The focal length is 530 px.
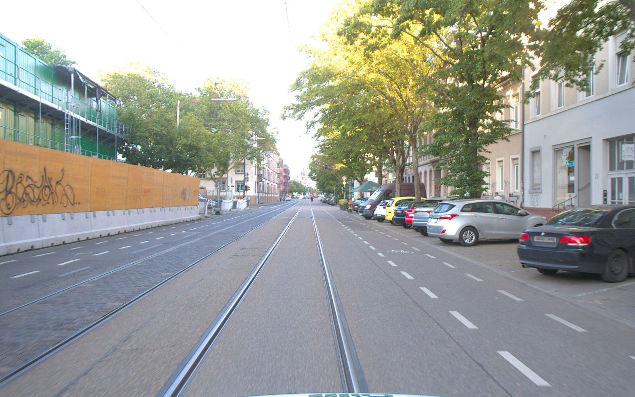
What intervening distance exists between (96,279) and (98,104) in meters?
29.7

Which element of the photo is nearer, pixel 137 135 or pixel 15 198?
pixel 15 198

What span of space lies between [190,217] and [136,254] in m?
22.9

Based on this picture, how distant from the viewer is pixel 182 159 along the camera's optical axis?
4761cm

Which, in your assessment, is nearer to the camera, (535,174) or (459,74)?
(459,74)

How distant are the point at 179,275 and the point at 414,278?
477cm

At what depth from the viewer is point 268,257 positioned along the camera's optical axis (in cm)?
1383

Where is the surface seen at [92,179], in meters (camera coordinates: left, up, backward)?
(8.88, 0.57, -20.59)

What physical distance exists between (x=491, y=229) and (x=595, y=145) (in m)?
6.06

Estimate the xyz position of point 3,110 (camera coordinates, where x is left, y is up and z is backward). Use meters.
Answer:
(15.12, 3.83, -25.25)

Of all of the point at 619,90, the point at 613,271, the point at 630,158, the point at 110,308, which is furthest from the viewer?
the point at 619,90

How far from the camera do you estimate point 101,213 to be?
2146 cm

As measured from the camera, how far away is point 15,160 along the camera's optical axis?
15.0m

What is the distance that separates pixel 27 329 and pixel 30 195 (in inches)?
433

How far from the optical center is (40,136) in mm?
29691

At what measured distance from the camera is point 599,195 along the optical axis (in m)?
20.0

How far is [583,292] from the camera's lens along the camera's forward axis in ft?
30.0

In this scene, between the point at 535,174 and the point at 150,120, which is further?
the point at 150,120

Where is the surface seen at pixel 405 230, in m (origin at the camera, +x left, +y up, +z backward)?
(-4.19, -1.67, -27.03)

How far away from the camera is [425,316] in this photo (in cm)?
712

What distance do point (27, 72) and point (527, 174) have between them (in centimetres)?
2618

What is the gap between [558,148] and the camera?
23552 millimetres

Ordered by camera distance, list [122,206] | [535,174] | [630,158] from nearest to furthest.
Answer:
[630,158]
[122,206]
[535,174]
